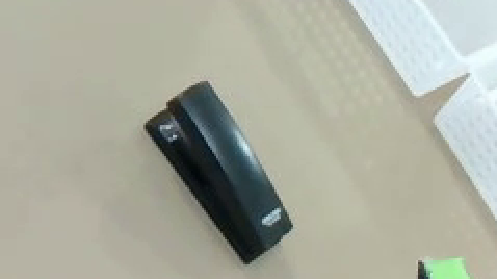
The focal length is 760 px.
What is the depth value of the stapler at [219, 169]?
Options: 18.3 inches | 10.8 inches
18.3 inches
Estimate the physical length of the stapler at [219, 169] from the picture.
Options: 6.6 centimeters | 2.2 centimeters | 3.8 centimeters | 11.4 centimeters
11.4 centimeters
